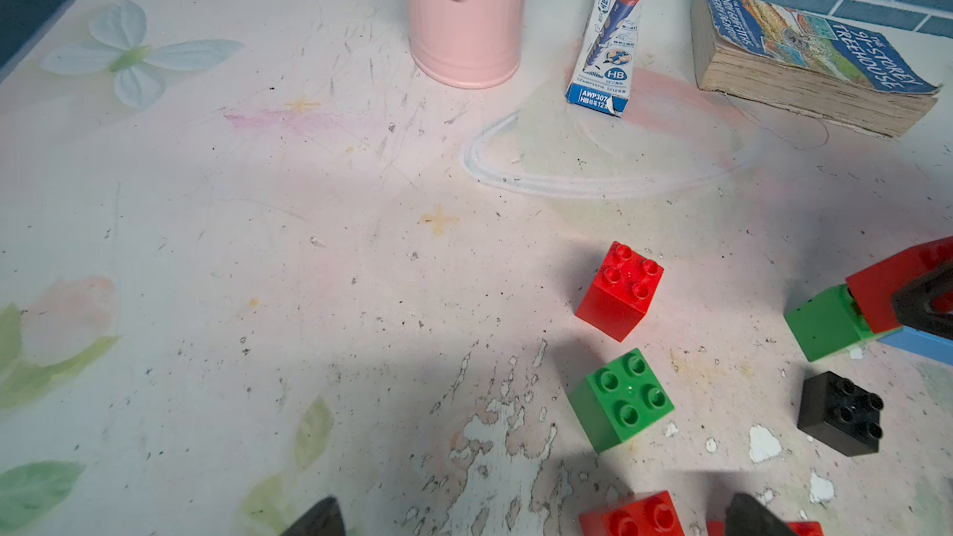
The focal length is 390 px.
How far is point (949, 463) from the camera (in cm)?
23.2
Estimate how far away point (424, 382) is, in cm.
21.2
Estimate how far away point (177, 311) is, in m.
0.211
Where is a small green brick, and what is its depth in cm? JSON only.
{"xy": [621, 401], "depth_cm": 18.0}
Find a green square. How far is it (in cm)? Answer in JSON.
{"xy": [829, 326], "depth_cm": 23.1}
